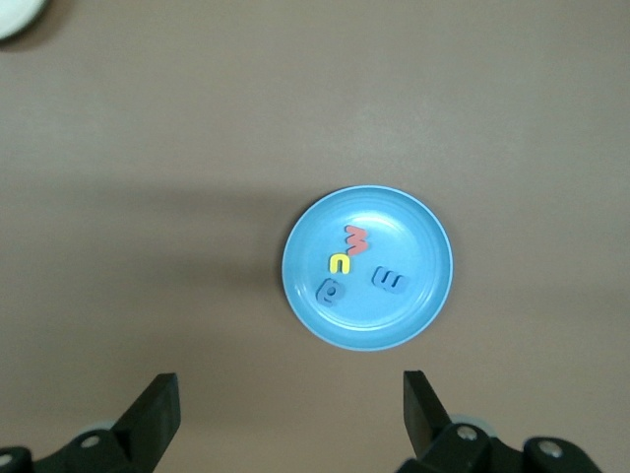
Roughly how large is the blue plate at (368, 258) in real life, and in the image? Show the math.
Actual size ≈ 19.6 cm
Edges: (283, 268), (452, 268)
Size in the image = 452 - 283 = 169 px
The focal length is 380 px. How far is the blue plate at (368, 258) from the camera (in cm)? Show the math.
Distance from the camera = focal length * actual size / size in the image = 380 * 19.6 / 169 = 44.1 cm
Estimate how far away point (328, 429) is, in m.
0.498
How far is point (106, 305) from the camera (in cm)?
47.8
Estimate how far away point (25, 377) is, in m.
0.494
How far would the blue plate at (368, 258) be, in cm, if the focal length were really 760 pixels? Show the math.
Distance from the camera = focal length * actual size / size in the image = 760 * 19.6 / 169 = 88.1 cm
